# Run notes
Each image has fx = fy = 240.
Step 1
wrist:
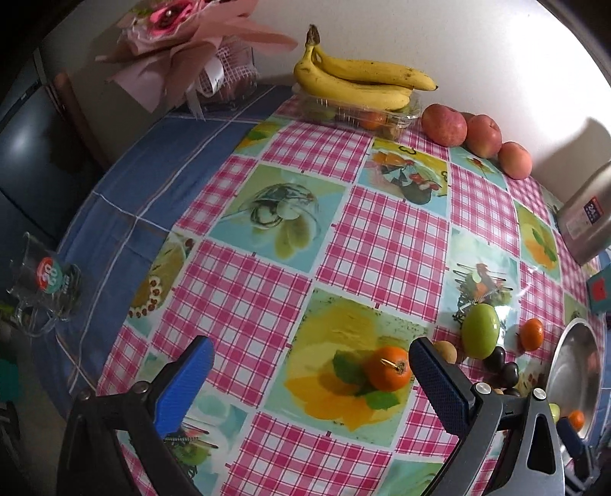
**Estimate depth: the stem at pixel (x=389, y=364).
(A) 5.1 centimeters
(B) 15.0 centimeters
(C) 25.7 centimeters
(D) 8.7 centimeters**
(B)

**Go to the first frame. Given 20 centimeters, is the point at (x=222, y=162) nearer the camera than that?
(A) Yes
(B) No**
(B)

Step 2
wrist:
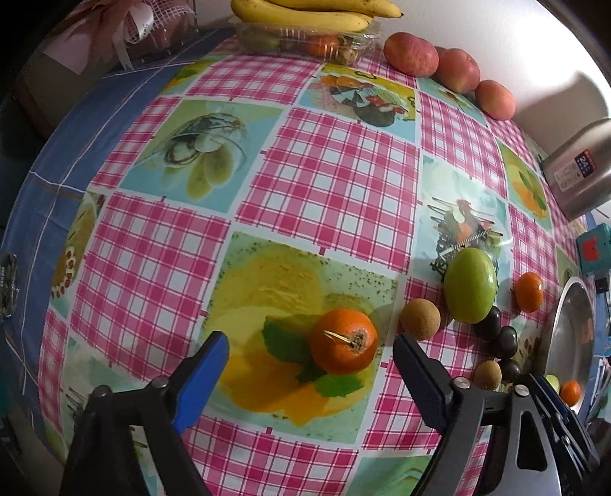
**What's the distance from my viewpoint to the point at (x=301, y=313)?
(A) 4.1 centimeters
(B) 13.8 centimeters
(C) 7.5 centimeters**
(B)

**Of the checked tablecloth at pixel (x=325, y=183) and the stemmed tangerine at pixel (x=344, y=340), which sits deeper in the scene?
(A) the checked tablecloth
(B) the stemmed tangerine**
(A)

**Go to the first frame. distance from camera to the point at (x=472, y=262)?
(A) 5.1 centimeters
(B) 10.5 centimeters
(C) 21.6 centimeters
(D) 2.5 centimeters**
(C)

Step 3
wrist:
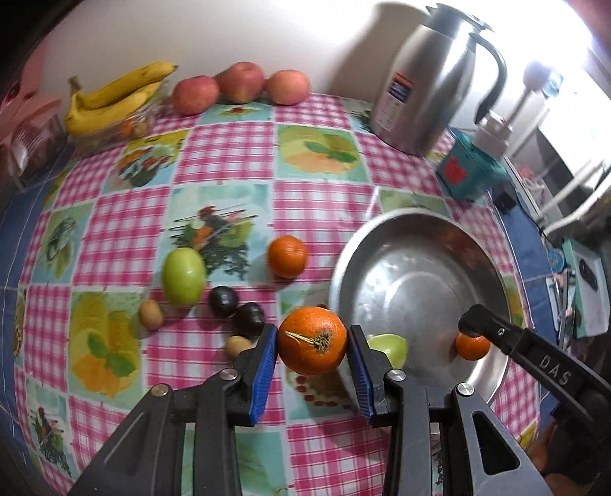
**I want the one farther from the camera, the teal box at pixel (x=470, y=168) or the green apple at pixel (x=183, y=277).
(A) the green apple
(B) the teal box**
(B)

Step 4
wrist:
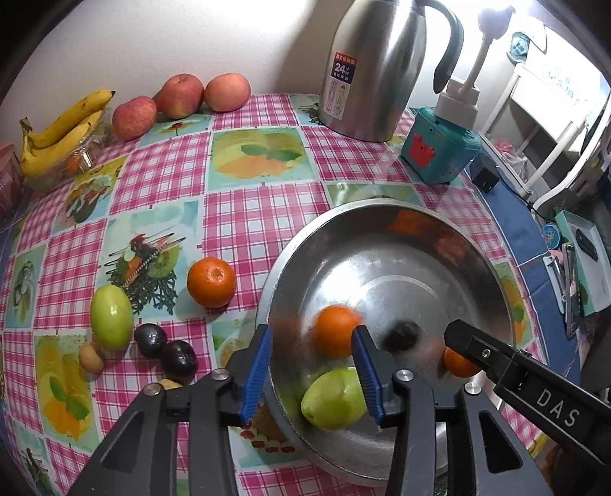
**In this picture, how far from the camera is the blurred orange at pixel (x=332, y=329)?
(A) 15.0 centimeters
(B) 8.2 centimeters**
(A)

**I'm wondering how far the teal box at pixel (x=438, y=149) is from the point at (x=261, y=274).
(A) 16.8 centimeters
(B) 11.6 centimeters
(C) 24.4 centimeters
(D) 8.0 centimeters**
(C)

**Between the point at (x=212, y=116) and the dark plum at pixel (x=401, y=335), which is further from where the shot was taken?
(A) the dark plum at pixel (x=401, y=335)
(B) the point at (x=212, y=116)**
(B)

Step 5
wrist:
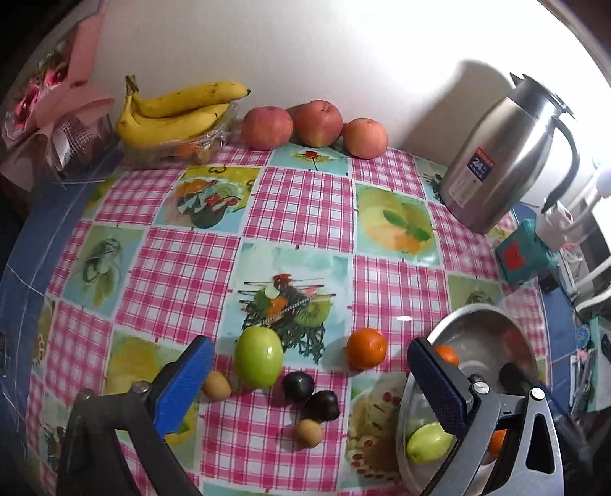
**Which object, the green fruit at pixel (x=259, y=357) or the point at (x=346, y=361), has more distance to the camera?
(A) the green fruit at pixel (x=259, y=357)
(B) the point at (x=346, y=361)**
(B)

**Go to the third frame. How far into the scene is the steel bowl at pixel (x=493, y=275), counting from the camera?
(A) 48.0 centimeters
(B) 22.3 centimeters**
(B)

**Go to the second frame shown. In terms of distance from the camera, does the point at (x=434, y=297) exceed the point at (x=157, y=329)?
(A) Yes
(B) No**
(A)

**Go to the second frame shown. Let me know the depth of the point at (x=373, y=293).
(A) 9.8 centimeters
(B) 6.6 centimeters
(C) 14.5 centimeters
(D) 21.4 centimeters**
(C)

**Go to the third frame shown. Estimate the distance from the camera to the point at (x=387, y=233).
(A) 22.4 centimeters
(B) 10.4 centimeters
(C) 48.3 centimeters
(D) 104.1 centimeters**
(A)

